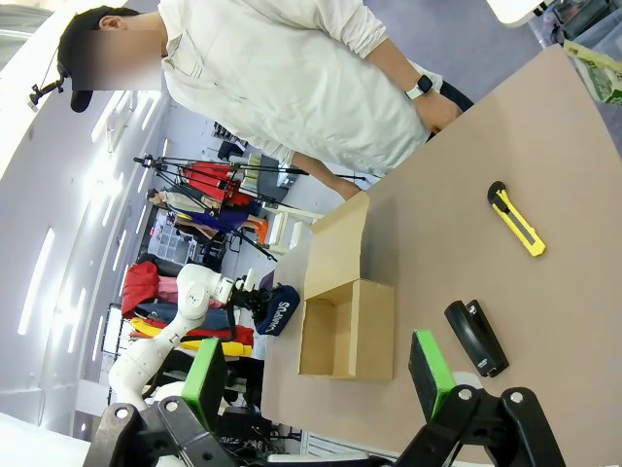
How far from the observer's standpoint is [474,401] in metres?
0.09

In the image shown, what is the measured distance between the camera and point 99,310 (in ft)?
19.16

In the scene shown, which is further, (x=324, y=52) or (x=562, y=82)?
(x=324, y=52)

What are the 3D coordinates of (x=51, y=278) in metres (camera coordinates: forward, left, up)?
(3.221, 2.971, -0.428)

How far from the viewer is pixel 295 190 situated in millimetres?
4035

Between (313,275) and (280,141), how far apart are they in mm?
345

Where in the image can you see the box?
(345, 332)

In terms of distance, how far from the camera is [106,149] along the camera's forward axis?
4277 millimetres

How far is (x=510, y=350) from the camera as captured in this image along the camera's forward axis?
40.8 centimetres

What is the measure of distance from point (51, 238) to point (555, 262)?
3961mm

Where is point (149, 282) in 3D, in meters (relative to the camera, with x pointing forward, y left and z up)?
(2.104, 1.052, -0.268)

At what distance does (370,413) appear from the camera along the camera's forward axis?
634mm

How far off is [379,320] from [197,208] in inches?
172.39

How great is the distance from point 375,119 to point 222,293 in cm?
67.4

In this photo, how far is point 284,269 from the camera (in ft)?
4.19

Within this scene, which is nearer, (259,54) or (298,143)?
(259,54)

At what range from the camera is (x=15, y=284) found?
2.27 meters

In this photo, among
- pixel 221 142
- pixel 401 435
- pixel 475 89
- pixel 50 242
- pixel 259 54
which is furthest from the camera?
pixel 221 142
